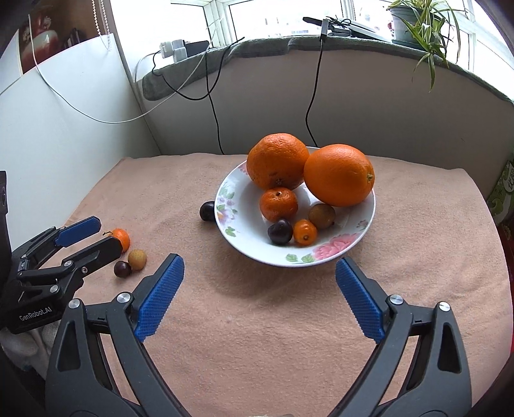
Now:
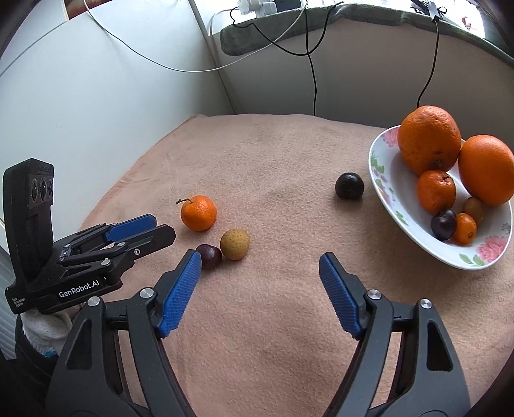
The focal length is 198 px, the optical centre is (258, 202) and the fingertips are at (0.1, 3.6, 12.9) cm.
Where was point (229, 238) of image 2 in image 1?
[131, 255]
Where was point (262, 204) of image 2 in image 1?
[156, 231]
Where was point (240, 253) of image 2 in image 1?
[139, 264]
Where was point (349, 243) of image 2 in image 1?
[206, 253]
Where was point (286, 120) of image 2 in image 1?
[184, 160]
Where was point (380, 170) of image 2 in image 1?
[229, 197]
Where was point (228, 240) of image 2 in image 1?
[131, 256]
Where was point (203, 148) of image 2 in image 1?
[126, 190]
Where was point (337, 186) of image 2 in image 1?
[200, 213]
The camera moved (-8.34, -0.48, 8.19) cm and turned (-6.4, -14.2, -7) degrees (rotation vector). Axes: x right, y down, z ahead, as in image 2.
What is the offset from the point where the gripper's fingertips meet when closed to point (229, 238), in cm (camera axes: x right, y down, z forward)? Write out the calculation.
In image 1: (131, 255)
Lens distortion: too large to triangulate
Estimated depth ~ 15.8 cm
Right of the camera = (x - centre x) * depth / focal length = (229 - 258) * 15.8 / 198 = -2.3 cm
Down from the camera = (y - centre y) * depth / focal length = (238 - 202) * 15.8 / 198 = 2.9 cm
From the fingertips = (right, down, depth) - fingertips = (-2.3, 2.9, 15.8) - (0.1, 3.6, 12.9) = (-2.4, -0.7, 2.9) cm
Between the fingers? no
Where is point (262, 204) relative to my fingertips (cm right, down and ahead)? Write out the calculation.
In image 1: (156, 231)
Lens distortion: too large to triangulate
Estimated depth ~ 19.9 cm
Right of the camera = (x - centre x) * depth / focal length = (262 - 258) * 19.9 / 198 = 0.4 cm
Down from the camera = (y - centre y) * depth / focal length = (204 - 202) * 19.9 / 198 = 0.2 cm
From the fingertips = (right, down, depth) - fingertips = (0.4, 0.2, 19.9) - (0.1, 3.6, 12.9) = (0.3, -3.4, 7.0) cm
Between the fingers? no
